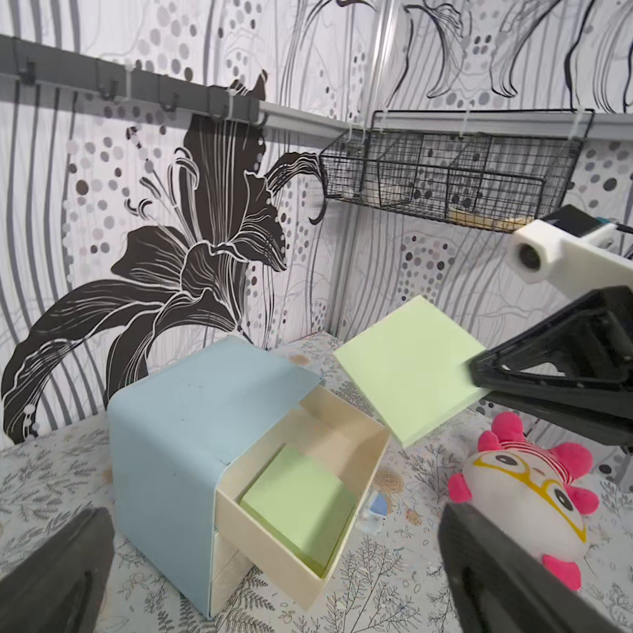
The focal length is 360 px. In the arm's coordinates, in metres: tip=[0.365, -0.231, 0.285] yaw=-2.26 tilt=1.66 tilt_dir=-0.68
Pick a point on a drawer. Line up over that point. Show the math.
Drawer: at (325, 429)
Where the gripper would land: below the image
Gap right in the image: about 0.078 m
Gap up in the image: about 0.243 m
Image right, in the arm's axes = (cos(yaw), sin(yaw)) = (cos(-2.26), sin(-2.26)) = (-0.636, -0.772)
Image up, in the arm's axes = (-sin(yaw), cos(yaw)) = (0.772, -0.636)
Move = gap right * image right + gap up * image up = 0.078 * (-0.636, -0.772) + 0.243 * (0.772, -0.636) = (0.138, -0.215) m
Goal = tip + move = (0.365, -0.231) + (0.138, -0.215) = (0.503, -0.446) m
Distance to move = sqrt(0.138^2 + (-0.215)^2) = 0.255 m
Already lined up (within 0.02 m)? 0.255 >= 0.02, so no
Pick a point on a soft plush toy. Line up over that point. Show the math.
Soft plush toy: at (515, 480)
Where the gripper would land: below the image
Gap right in the image: about 0.298 m
Gap up in the image: about 0.236 m
Image right, in the arm's axes = (cos(yaw), sin(yaw)) = (cos(-2.26), sin(-2.26)) = (-0.636, -0.772)
Image up, in the arm's axes = (-sin(yaw), cos(yaw)) = (0.772, -0.636)
Move = gap right * image right + gap up * image up = 0.298 * (-0.636, -0.772) + 0.236 * (0.772, -0.636) = (-0.007, -0.380) m
Goal = tip + move = (0.365, -0.231) + (-0.007, -0.380) = (0.358, -0.611) m
Distance to move = sqrt((-0.007)^2 + (-0.380)^2) = 0.380 m
Already lined up (within 0.02 m)? 0.380 >= 0.02, so no
